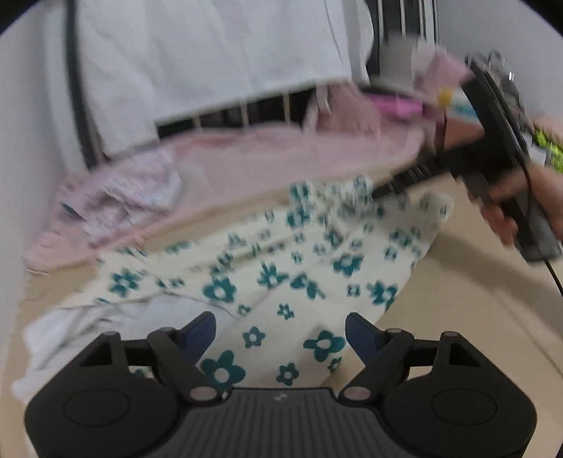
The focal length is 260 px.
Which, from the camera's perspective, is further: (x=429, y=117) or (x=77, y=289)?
(x=429, y=117)

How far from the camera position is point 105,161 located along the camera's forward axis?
50.5cm

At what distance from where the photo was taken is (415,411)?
0.158 feet

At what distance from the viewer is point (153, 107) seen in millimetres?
441

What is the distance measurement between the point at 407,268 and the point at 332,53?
585 mm

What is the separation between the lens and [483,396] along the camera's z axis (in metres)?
0.046

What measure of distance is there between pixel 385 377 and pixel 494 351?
7.69 inches

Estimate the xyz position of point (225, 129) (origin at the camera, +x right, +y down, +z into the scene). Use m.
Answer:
(-0.144, -0.313, 0.593)

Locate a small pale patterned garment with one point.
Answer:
(137, 190)

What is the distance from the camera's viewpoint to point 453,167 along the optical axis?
7.82 inches

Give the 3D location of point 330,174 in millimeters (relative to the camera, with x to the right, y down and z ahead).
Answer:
(87, -143, 452)

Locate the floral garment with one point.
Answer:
[281, 275]

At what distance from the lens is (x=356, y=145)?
595 mm

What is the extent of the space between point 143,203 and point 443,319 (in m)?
0.372

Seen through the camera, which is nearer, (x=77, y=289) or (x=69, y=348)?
(x=69, y=348)

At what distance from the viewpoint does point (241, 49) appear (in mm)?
465

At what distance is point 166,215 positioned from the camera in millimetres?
336

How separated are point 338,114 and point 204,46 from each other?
1.331ft

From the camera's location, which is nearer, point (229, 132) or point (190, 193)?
point (190, 193)
